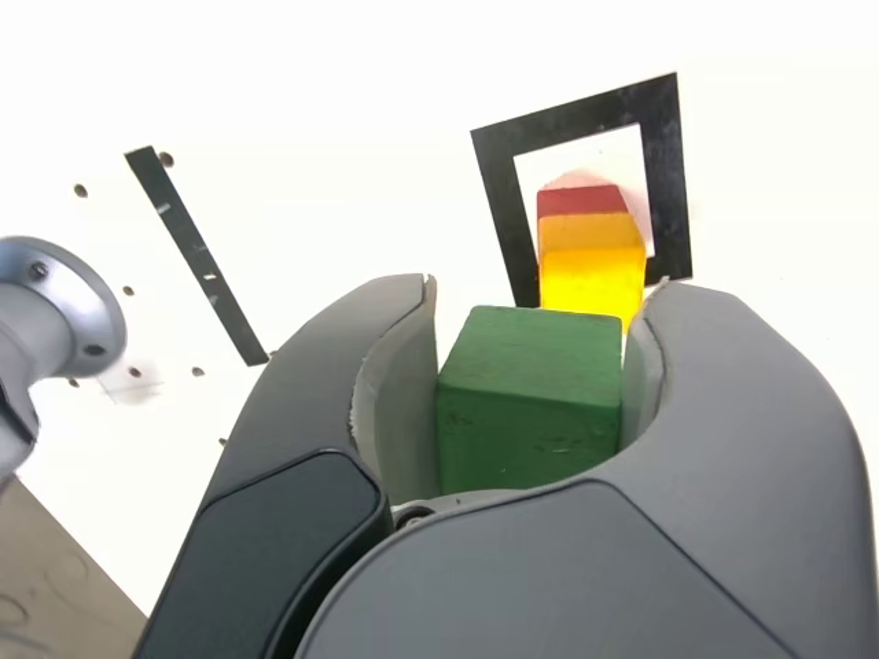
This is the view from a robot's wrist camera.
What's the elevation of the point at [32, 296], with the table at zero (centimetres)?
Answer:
Roughly 2.6 centimeters.
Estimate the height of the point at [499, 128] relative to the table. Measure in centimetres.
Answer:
Roughly 0.0 centimeters.
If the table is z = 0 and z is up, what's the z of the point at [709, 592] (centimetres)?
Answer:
Roughly 24.6 centimeters.
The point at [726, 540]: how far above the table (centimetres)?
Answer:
Roughly 24.1 centimeters.
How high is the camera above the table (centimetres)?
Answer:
Roughly 28.0 centimeters.
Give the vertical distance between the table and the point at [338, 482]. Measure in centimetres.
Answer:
Roughly 23.3 centimeters.
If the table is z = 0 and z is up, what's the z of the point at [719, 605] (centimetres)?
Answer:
Roughly 24.8 centimeters.
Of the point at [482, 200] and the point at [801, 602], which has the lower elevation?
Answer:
The point at [482, 200].
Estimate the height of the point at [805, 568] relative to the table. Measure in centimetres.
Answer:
Roughly 24.3 centimeters.
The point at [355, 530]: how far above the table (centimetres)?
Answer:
Roughly 24.0 centimeters.
